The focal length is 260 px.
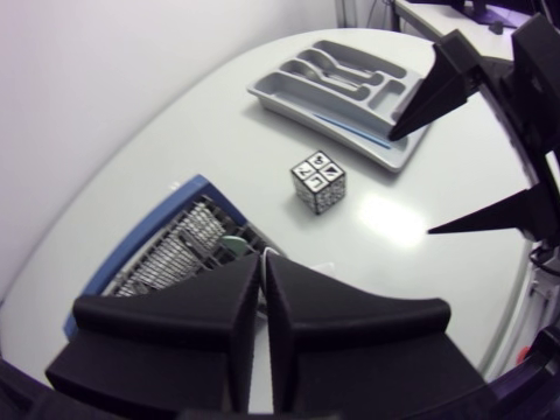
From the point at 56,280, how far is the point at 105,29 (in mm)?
612

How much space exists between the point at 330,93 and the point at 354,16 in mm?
505

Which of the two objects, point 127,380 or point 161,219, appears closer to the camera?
point 127,380

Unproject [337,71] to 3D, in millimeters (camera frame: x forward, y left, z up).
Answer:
(571, -146, 333)

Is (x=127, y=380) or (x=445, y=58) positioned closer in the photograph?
(x=127, y=380)

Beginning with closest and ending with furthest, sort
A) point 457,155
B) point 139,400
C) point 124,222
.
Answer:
1. point 139,400
2. point 457,155
3. point 124,222

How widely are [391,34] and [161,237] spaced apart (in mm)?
866

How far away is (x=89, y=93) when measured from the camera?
47.4cm

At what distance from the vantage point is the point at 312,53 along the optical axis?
0.58 metres

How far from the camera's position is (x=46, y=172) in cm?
46.9

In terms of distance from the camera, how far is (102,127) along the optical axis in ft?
1.80

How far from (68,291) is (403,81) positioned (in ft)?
2.83

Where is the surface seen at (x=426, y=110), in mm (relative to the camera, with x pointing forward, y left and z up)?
(155, -104, 67)

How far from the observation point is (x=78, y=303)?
38 millimetres

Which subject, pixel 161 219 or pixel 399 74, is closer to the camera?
pixel 161 219

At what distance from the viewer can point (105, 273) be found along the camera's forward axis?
17.8 centimetres

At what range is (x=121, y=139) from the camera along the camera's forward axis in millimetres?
616

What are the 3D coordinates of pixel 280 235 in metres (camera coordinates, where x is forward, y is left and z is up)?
(0.409, -0.001, -0.039)

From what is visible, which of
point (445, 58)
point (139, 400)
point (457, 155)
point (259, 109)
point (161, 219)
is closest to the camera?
point (139, 400)

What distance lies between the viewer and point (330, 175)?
0.37 metres

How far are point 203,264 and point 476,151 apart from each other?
1.701 ft

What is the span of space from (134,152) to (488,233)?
77.9 cm

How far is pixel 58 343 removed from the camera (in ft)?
1.19
